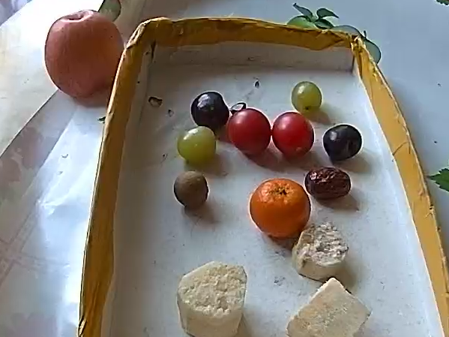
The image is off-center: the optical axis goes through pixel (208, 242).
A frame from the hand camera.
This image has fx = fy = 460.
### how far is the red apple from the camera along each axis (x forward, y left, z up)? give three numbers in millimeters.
(333, 82, 138)

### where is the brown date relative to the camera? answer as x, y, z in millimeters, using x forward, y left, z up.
(278, -88, 30)

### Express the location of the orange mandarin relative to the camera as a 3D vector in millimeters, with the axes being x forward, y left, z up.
(255, -50, 13)

